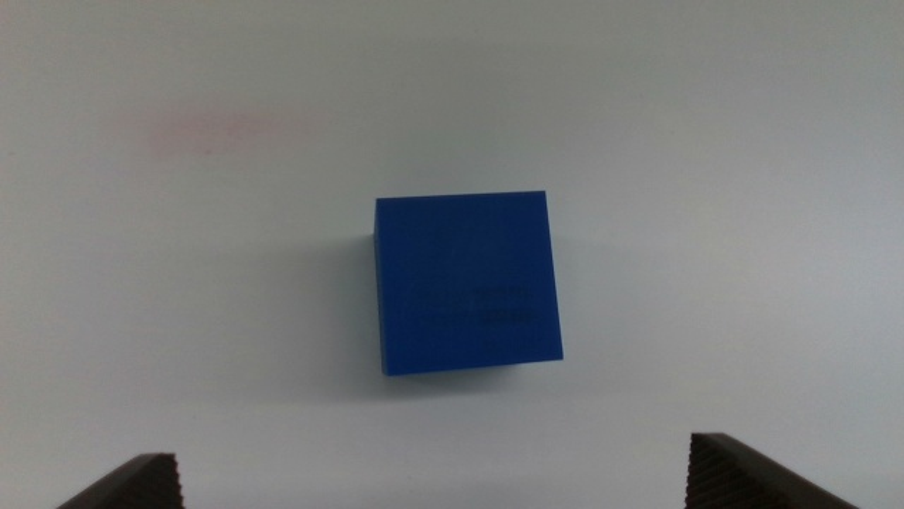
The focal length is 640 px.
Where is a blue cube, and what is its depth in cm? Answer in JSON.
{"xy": [466, 280], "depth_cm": 18.7}
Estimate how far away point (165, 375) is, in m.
0.22
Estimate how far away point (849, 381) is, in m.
0.24
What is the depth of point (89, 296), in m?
0.22
